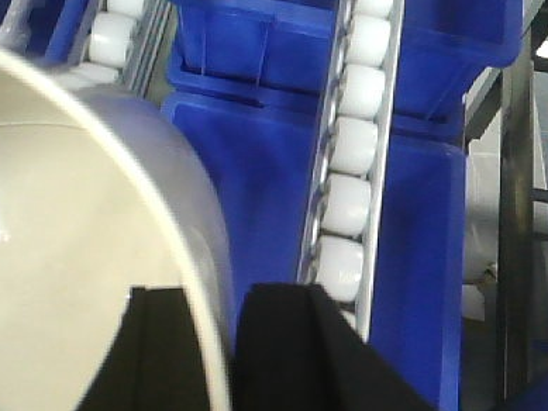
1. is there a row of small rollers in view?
yes, there's a row of them running along a metal rail.
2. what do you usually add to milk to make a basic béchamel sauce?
a roux of butter and flour
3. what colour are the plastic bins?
they're blue.
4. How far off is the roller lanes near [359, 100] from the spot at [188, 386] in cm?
32
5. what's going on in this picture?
a close-up view of blue plastic bins beside metal rails with small rollers, with a big pale rounded object and dark gripper fingers in front.
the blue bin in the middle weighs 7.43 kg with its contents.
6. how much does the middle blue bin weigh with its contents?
7.43 kg
